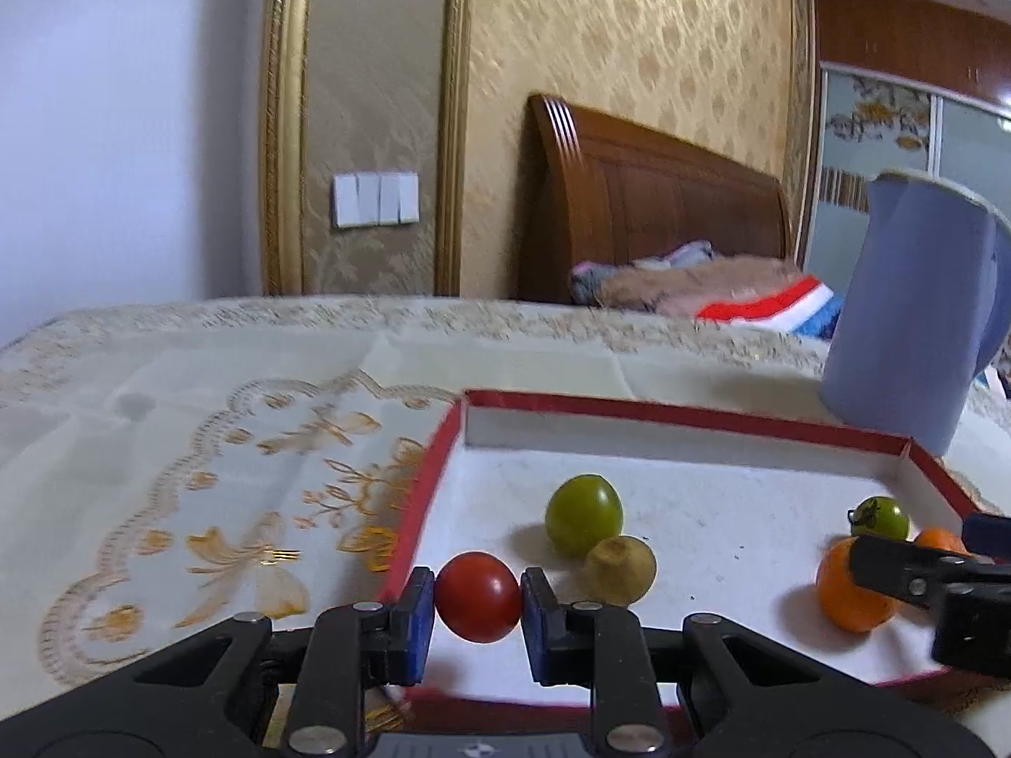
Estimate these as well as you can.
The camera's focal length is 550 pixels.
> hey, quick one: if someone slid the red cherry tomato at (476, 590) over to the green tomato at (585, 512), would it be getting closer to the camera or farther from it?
farther
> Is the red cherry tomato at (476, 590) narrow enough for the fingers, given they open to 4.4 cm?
Yes.
